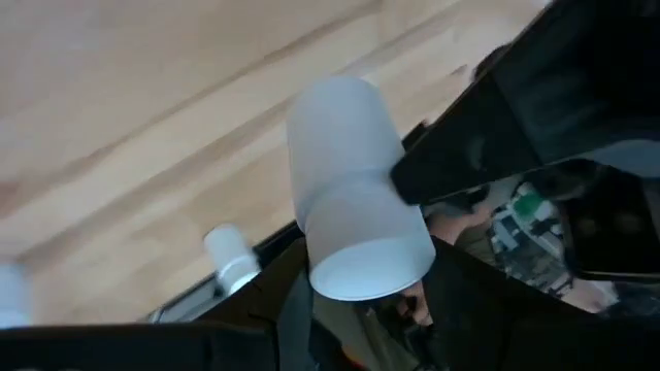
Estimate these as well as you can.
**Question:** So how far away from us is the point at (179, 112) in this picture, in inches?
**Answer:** 9.8 inches.

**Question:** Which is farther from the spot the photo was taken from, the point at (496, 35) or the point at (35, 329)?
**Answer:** The point at (496, 35).

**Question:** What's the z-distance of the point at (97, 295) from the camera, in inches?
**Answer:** 13.0 inches.

